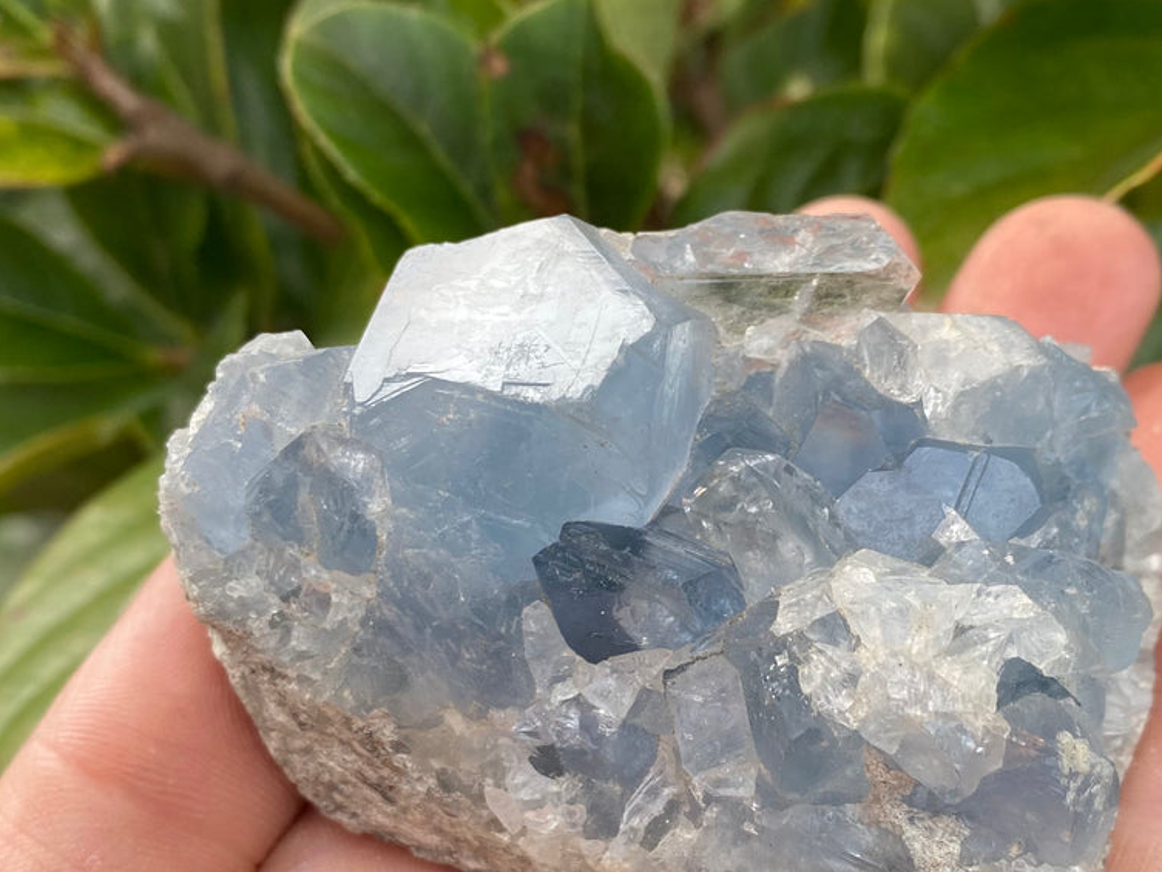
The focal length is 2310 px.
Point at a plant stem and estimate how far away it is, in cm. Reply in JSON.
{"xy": [187, 147], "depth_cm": 26.8}
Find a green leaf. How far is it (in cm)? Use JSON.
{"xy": [1068, 108], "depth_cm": 26.0}
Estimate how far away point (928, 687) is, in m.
0.206
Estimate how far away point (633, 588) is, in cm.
21.1
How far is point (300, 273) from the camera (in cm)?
29.4
